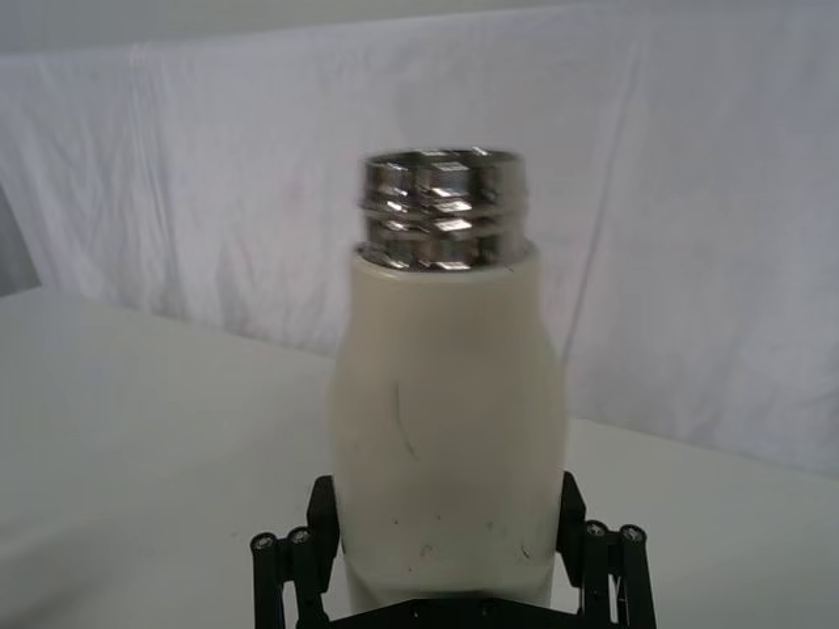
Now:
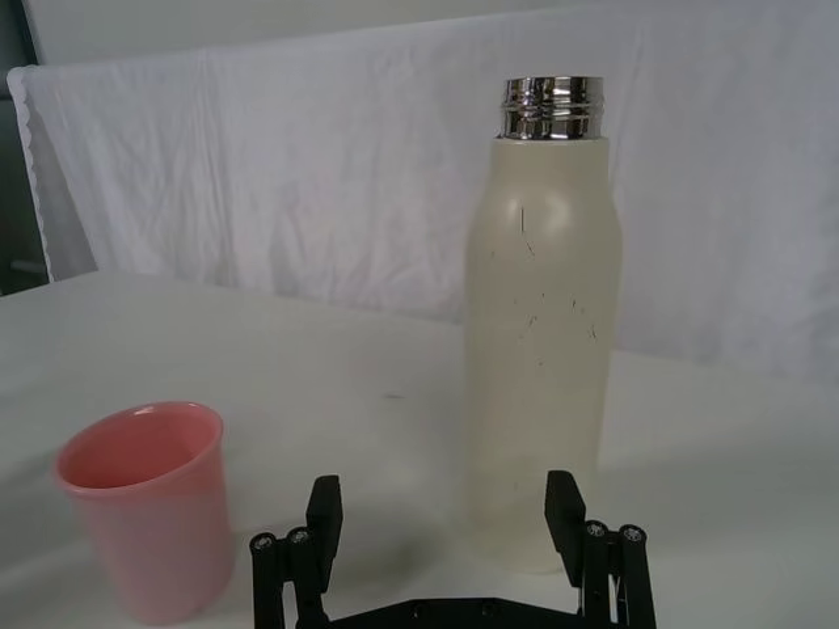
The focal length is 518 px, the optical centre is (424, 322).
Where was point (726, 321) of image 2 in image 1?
[729, 387]
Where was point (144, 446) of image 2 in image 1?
out of view
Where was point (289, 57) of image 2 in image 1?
[230, 56]
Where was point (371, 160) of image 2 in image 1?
[323, 179]
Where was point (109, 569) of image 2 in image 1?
out of view
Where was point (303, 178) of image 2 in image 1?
[250, 196]
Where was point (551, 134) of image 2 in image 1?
[440, 262]
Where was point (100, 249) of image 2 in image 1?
[40, 261]
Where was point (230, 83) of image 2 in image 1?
[167, 84]
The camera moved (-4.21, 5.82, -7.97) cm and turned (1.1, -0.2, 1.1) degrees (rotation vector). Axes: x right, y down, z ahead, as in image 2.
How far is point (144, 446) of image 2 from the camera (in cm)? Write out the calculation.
Same point in image 1: out of view, so can't triangulate
Depth by eye ≈ 25.2 cm
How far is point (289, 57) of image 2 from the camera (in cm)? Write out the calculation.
Same point in image 1: (230, 56)
Lens distortion: small
Corrected for the turn = (230, 56) rotated by (-1.1, 0.2, -1.1) degrees = (229, 72)
Disparity in x = 229 - 289 = -60 px
Pixels from centre = 229 - 424 = -195 px
Depth = (focal length × move right - pixels from centre × move ahead) / disparity = (518 × (-4.21) - (-195) × (-7.97)) / (-60) = (-2180.78 - 1554.15) / (-60) = -3734.93 / (-60) = 62.2 cm
